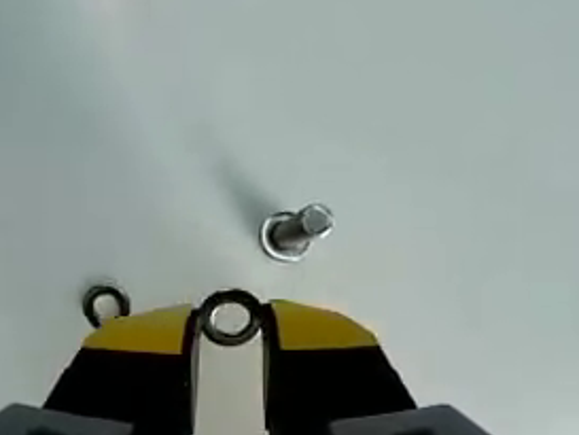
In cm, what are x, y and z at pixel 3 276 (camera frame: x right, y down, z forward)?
(-11.7, 3.1, 16.0)

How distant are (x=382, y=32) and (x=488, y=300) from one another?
13.9 cm

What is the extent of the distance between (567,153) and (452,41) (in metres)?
0.092

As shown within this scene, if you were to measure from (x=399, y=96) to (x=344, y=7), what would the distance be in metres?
0.052

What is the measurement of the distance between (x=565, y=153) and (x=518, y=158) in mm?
37

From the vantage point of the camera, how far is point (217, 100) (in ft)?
0.605

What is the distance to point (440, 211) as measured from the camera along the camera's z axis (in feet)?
0.648

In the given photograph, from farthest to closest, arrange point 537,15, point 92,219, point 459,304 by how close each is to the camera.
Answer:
point 537,15
point 459,304
point 92,219

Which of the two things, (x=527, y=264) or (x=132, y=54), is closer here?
(x=132, y=54)

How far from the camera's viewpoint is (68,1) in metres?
0.177

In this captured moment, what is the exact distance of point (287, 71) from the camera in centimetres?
19.2

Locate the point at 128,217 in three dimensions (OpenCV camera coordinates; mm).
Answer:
(-64, 1, 173)

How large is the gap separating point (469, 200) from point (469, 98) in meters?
0.051

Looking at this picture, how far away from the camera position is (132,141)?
0.578 ft

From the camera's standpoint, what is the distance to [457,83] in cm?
20.7

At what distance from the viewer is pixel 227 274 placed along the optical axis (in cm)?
17.8

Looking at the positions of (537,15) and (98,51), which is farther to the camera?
(537,15)

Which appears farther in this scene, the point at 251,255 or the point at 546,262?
the point at 546,262

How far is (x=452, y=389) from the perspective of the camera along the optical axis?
0.190m

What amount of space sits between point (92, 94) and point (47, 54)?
32 millimetres

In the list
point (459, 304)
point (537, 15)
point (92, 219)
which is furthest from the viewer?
point (537, 15)

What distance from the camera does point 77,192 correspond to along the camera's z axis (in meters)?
0.170

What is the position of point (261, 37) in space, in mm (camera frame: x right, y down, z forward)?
(-11, -81, 191)
